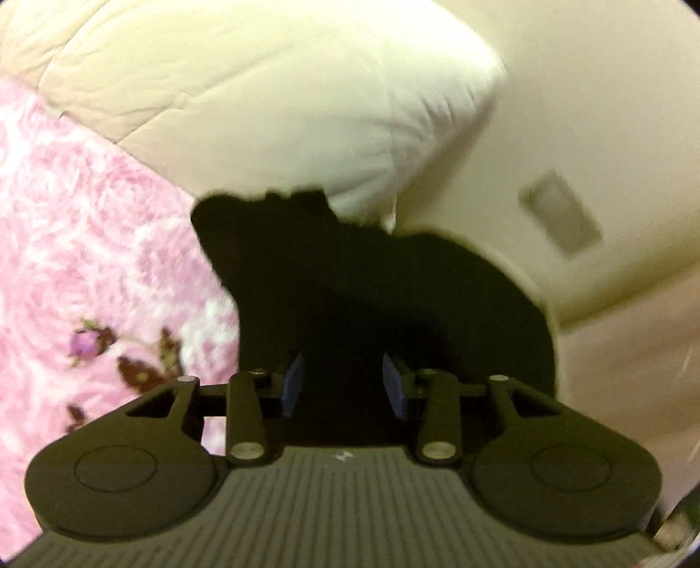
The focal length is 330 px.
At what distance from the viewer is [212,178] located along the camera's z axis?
0.30 m

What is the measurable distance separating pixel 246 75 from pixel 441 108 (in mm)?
170

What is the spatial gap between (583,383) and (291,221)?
633 millimetres

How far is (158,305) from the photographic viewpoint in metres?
0.26

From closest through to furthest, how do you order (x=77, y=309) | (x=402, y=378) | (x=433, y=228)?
(x=402, y=378) < (x=77, y=309) < (x=433, y=228)

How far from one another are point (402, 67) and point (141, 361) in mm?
332

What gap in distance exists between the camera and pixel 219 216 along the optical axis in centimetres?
18.2

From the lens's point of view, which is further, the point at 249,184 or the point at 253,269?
the point at 249,184

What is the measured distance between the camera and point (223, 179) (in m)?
0.29

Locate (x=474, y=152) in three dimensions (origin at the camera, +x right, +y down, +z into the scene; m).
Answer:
(0.195, -0.190, 0.432)

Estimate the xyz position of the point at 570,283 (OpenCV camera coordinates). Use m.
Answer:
(0.458, 0.008, 0.545)

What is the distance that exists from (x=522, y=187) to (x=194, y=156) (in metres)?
0.46

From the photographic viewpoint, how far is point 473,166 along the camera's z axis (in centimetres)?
45.2

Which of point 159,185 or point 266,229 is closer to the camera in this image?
point 266,229

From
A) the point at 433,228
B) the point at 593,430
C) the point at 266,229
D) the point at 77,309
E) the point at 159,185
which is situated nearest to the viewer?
the point at 593,430

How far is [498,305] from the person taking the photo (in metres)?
0.31

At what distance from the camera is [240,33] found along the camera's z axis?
0.657 ft

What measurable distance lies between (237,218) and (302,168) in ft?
0.37

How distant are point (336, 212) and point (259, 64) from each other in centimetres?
16.6

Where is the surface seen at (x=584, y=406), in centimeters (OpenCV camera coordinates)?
(46.8, 24.5, 47.0)

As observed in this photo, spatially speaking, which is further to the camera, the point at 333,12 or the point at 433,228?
the point at 433,228

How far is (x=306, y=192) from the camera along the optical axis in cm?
27.2

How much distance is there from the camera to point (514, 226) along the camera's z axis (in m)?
0.51
